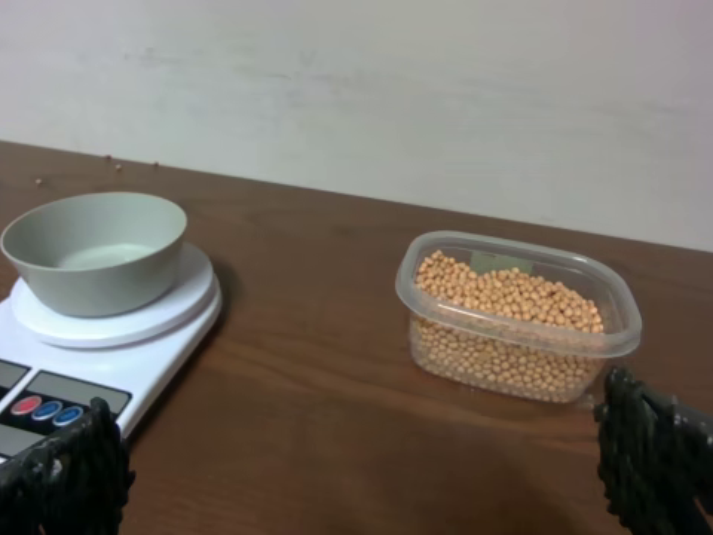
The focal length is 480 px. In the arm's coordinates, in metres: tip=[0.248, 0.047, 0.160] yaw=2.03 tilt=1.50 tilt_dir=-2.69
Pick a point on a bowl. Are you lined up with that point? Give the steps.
Bowl: pixel (91, 247)
Going straight down, the gripper lands: below the picture
Offset right in the picture: about -0.196 m
Offset up in the picture: about 0.278 m
Picture right, in the arm's axes = (cos(yaw), sin(yaw)) = (cos(2.03), sin(2.03)) = (-0.443, 0.896)
Picture up, in the arm's axes = (-sin(yaw), cos(yaw)) = (-0.896, -0.443)
Move = offset right * picture right + offset up * picture up = -0.196 * (-0.443, 0.896) + 0.278 * (-0.896, -0.443) = (-0.162, -0.299) m
Target = tip + move = (0.248, 0.047) + (-0.162, -0.299) = (0.086, -0.252) m
Length of the move = sqrt((-0.162)^2 + (-0.299)^2) = 0.340 m
Lined up (within 0.02 m)? 0.340 >= 0.02, so no
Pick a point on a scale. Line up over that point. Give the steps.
Scale: pixel (9, 379)
Going straight down, the gripper lands: below the picture
Offset right in the picture: about -0.195 m
Offset up in the picture: about 0.158 m
Picture right, in the arm's axes = (cos(yaw), sin(yaw)) = (cos(2.03), sin(2.03)) = (-0.443, 0.896)
Picture up, in the arm's axes = (-sin(yaw), cos(yaw)) = (-0.896, -0.443)
Move = offset right * picture right + offset up * picture up = -0.195 * (-0.443, 0.896) + 0.158 * (-0.896, -0.443) = (-0.055, -0.245) m
Target = tip + move = (0.248, 0.047) + (-0.055, -0.245) = (0.193, -0.198) m
Length of the move = sqrt((-0.055)^2 + (-0.245)^2) = 0.251 m
Lined up already (within 0.02 m)? 0.251 >= 0.02, so no
